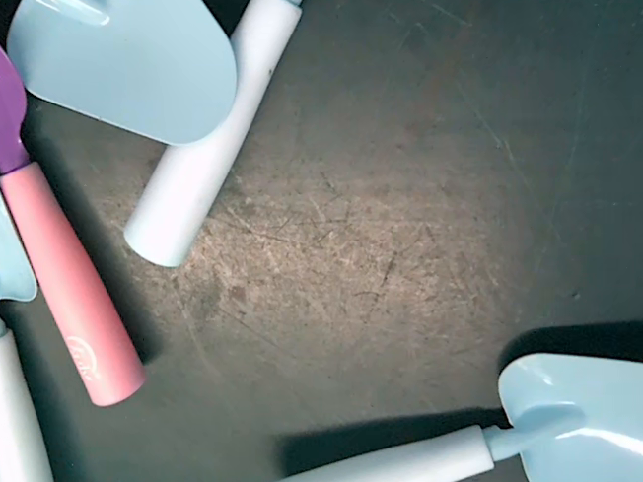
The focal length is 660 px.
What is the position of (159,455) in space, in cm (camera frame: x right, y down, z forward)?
(-8.1, 9.8, 32.0)

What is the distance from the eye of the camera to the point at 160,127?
0.763ft

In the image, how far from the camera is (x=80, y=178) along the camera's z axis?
10.62 inches

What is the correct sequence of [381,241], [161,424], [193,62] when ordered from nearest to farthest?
1. [193,62]
2. [381,241]
3. [161,424]

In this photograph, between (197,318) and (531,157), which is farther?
(197,318)

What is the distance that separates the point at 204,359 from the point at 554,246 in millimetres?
153

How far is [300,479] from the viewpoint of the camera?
290mm

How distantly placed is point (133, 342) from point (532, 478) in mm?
182

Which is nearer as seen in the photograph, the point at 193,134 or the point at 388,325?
the point at 193,134

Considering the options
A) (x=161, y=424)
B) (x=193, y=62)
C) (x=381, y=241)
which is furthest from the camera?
(x=161, y=424)

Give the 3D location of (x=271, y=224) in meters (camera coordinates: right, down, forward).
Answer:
(-0.021, -0.007, 0.267)

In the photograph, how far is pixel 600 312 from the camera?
26.5cm

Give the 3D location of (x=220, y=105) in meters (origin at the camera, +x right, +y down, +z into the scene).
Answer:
(-0.035, -0.043, 0.226)

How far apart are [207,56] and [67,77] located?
56mm

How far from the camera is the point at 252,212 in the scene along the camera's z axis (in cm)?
26.7

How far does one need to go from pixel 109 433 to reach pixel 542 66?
24.5 cm

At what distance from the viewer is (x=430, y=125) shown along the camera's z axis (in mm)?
245

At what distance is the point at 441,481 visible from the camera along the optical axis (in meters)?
0.283

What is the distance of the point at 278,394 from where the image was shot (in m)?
0.298

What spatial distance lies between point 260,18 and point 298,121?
0.041 metres

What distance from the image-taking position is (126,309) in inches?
11.46

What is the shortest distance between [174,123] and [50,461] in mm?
195

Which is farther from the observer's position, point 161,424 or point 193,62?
point 161,424
